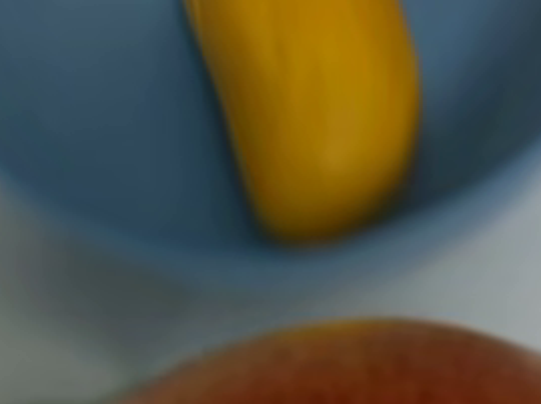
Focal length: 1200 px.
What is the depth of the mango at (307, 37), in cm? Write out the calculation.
True span ~ 5.6 cm
Edge pixels: (208, 71), (400, 7)
Apparent span = sqrt((400 - 208)**2 + (71 - 7)**2) = 202 px
Depth = focal length * true span / apparent span = 1200 * 5.6 / 202 = 33.3 cm
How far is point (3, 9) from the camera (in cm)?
34.0
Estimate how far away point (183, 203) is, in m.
0.336
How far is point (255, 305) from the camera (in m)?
0.358
